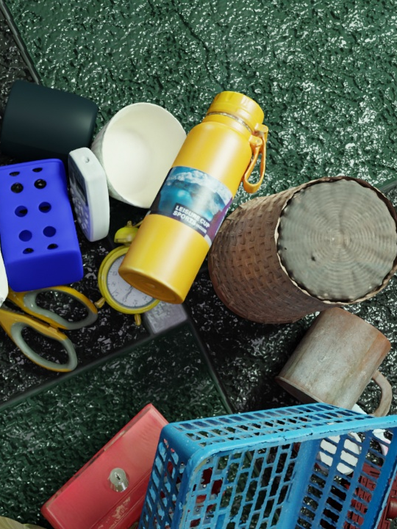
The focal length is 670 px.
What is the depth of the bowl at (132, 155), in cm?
76.4
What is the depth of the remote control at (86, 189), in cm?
74.5
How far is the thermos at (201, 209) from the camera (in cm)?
72.4
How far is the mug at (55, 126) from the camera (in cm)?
76.7
